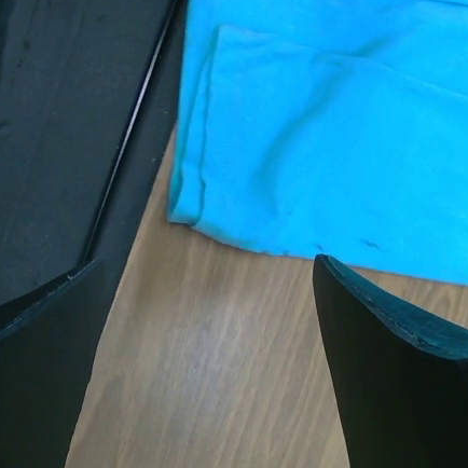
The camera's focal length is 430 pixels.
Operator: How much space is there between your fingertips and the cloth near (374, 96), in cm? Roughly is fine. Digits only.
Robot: 15
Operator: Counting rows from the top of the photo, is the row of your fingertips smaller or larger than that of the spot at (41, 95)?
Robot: larger
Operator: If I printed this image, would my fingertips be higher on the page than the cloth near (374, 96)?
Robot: no
